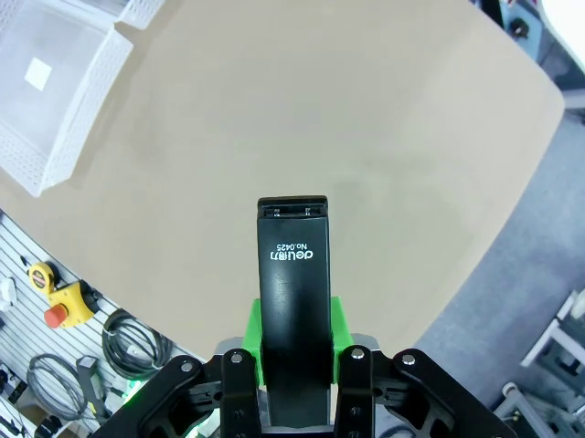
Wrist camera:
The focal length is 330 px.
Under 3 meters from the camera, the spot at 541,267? yes
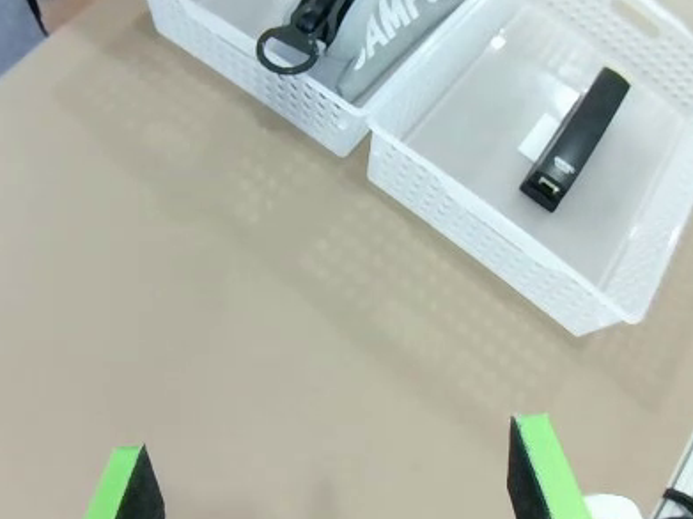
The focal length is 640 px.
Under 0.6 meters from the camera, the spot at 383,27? yes
